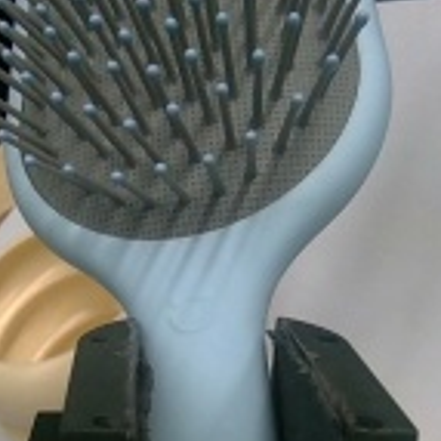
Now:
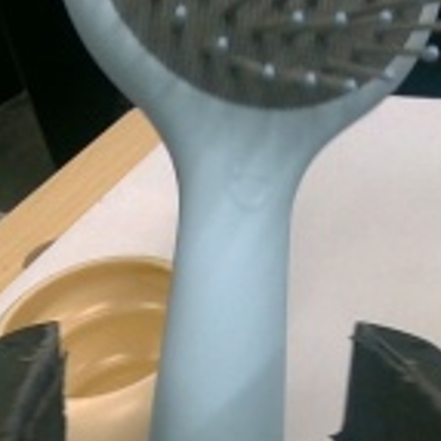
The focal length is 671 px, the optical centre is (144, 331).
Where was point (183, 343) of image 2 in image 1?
moved
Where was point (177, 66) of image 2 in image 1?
moved
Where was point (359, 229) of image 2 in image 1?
hidden
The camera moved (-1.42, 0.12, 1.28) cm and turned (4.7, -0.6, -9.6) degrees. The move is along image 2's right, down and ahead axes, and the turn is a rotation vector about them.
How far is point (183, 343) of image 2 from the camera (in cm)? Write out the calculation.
In image 1: it moved, so can't triangulate
Depth by eye: about 12.6 cm
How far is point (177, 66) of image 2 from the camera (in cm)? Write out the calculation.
In image 1: it moved, so can't triangulate
Depth by eye: about 12.4 cm
